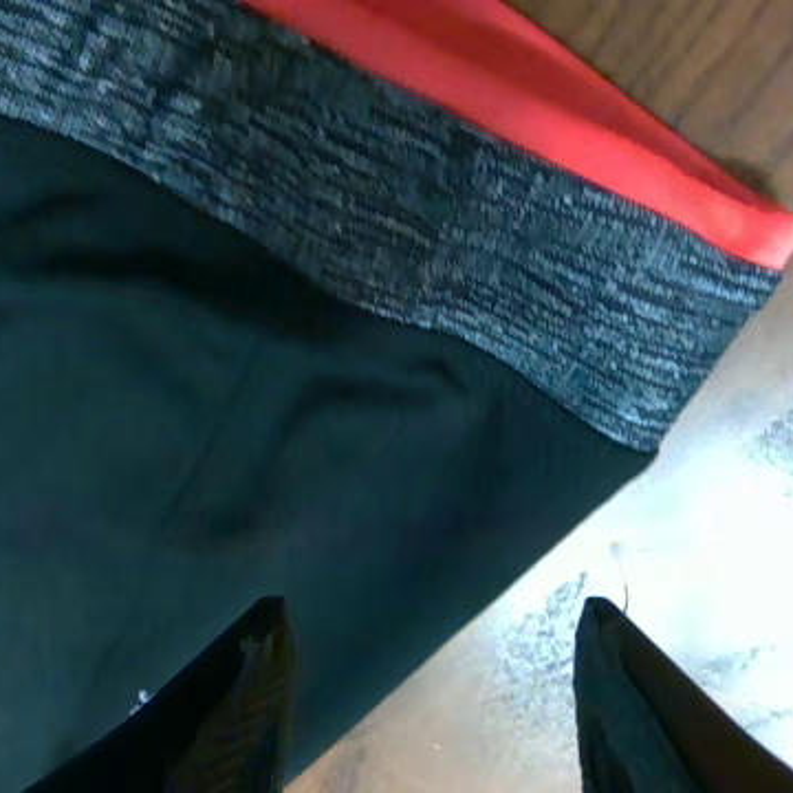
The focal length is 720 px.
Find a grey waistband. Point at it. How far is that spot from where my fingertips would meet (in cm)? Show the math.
Where the fingertips would meet: at (434, 655), depth ≈ 9.5 cm
Grey waistband: at (430, 223), depth ≈ 12.9 cm
Ahead = object depth - fingertip depth = 12.9 - 9.5 = 3.4 cm
Right of the fingertips ≈ -0.1 cm
Down from the fingertips ≈ -6.5 cm
Distance = sqrt(ahead^2 + right^2 + down^2) = sqrt(3.4^2 + (-0.1)^2 + (-6.5)^2) = 7.3 cm
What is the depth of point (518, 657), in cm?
16.6
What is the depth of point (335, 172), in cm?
12.9
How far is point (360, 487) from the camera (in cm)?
15.5
